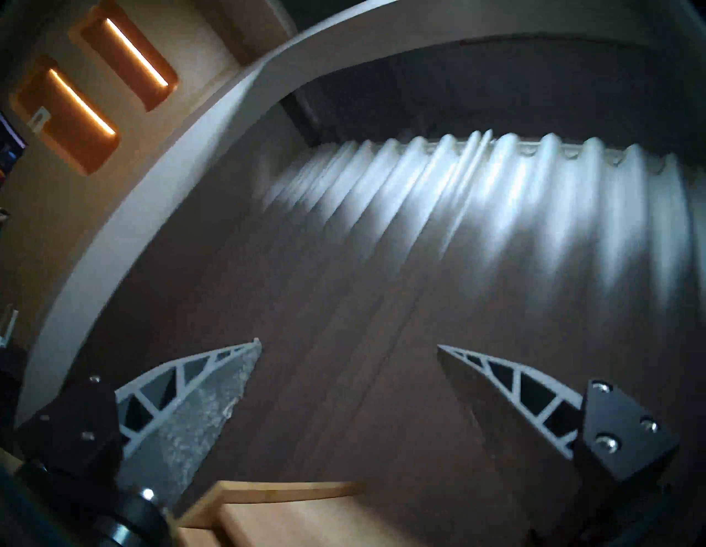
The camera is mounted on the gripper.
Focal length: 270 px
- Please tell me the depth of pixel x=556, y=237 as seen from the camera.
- 1.01 metres
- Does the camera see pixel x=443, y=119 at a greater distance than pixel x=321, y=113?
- yes
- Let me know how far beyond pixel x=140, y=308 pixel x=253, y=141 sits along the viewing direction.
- 0.32 metres
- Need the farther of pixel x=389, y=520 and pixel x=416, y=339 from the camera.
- pixel x=416, y=339
